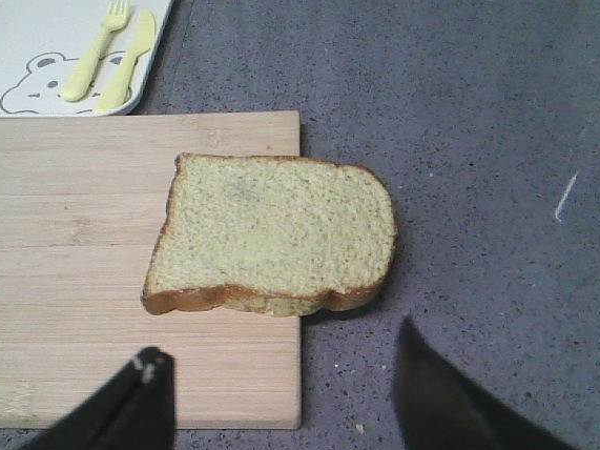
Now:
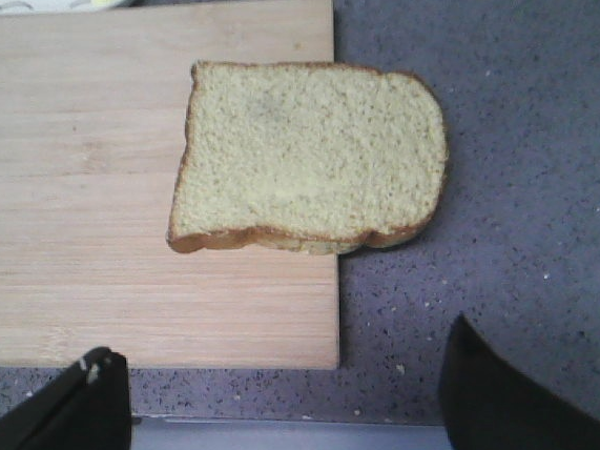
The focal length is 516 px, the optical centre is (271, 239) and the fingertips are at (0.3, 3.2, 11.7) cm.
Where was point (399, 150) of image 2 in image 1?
[354, 225]
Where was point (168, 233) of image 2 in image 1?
[143, 291]
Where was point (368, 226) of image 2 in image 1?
[326, 286]
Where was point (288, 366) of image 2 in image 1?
[249, 422]
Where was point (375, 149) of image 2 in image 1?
[333, 224]
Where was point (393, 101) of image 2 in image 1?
[348, 187]
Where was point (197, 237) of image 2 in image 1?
[169, 294]
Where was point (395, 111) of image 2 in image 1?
[350, 195]
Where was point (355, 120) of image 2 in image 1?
[316, 201]
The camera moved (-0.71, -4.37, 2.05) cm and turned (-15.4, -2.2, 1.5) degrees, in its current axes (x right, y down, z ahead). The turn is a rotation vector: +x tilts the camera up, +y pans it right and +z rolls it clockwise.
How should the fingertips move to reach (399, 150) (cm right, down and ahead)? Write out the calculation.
Match in image 1: (354, 225)
Lens distortion: small
With the camera's turn undone = (354, 225) rotated by (15.4, 2.2, -1.5) degrees = (377, 78)
Parallax in y = 78 - 150 = -72 px
Pixels from centre = 78 - 239 = -161 px
Depth = (focal length · move down - pixels from centre · move ahead) / parallax = (516 · (-4.37) - (-161) · 2.05) / (-72) = (-2254.92 - (-330.05)) / (-72) = -1924.87 / (-72) = 26.7 cm
Right of the camera = (x - centre x) · depth / focal length = (399 - 271) · 26.7 / 516 = 6.6 cm
Down from the camera = (y - centre y) · depth / focal length = (150 - 239) · 26.7 / 516 = -4.6 cm
From the fingertips = (right, down, depth) - fingertips = (6.6, -4.6, 26.7) - (0.3, 3.2, 11.7) = (6.3, -7.8, 15.0) cm
Would the fingertips close on that exact spot? no
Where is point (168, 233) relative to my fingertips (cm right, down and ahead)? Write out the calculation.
Match in image 1: (143, 291)
Lens distortion: small
With the camera's turn undone = (143, 291) rotated by (15.4, 2.2, -1.5) degrees = (163, 155)
Parallax in y = 155 - 233 = -78 px
Pixels from centre = 155 - 239 = -84 px
Depth = (focal length · move down - pixels from centre · move ahead) / parallax = (516 · (-4.37) - (-84) · 2.05) / (-78) = (-2254.92 - (-172.2)) / (-78) = -2082.72 / (-78) = 26.7 cm
Right of the camera = (x - centre x) · depth / focal length = (168 - 271) · 26.7 / 516 = -5.3 cm
Down from the camera = (y - centre y) · depth / focal length = (233 - 239) · 26.7 / 516 = -0.3 cm
From the fingertips = (right, down, depth) - fingertips = (-5.3, -0.3, 26.7) - (0.3, 3.2, 11.7) = (-5.6, -3.5, 15.0) cm
Would the fingertips close on that exact spot? no
